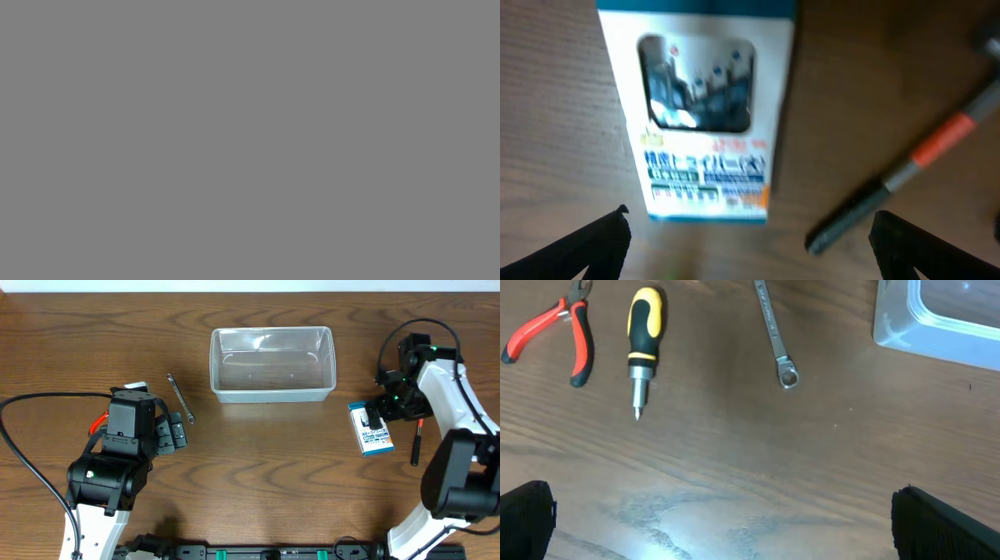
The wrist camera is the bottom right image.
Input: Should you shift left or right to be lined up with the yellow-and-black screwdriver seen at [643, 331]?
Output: left
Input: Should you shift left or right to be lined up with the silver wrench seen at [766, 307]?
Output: right
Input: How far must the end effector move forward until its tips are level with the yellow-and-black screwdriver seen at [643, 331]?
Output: 22.7 centimetres
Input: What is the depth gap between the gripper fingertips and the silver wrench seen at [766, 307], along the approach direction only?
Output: 26.3 centimetres
